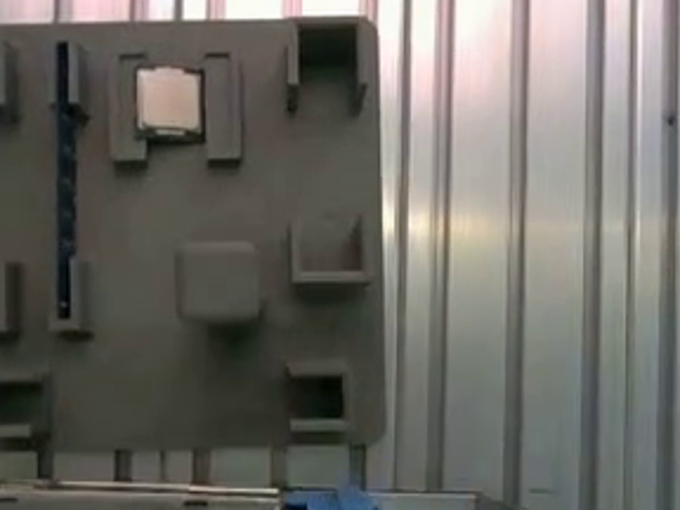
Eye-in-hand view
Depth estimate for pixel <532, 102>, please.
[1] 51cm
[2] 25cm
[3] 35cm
1
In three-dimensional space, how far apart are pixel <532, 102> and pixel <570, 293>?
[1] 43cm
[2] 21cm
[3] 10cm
3
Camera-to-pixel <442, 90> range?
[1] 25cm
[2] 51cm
2
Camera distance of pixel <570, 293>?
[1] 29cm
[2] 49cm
2
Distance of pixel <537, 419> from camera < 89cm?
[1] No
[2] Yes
2
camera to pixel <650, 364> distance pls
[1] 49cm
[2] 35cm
1
